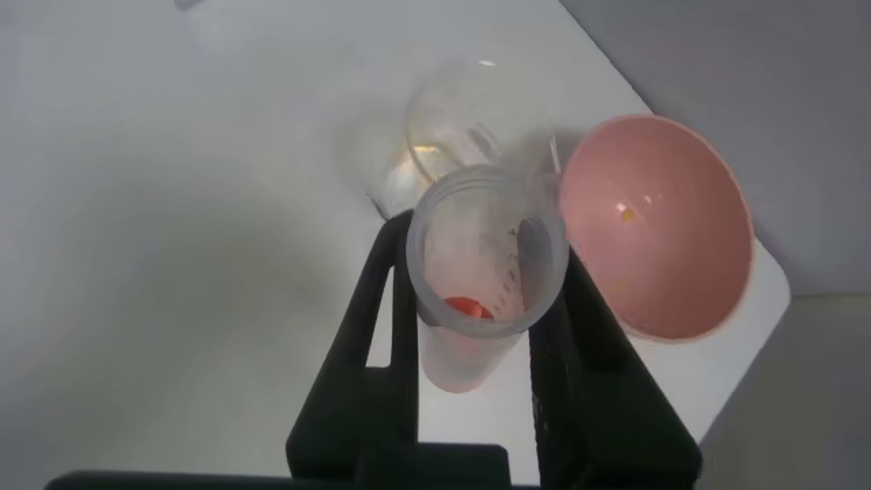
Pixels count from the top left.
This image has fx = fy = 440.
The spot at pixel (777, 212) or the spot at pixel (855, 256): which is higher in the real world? The spot at pixel (855, 256)
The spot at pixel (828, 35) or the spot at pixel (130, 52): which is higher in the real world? The spot at pixel (828, 35)
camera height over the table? Approx. 29.8 centimeters
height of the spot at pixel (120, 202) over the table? Approx. 0.0 centimeters
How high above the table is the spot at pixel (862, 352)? Approx. 1.9 centimeters
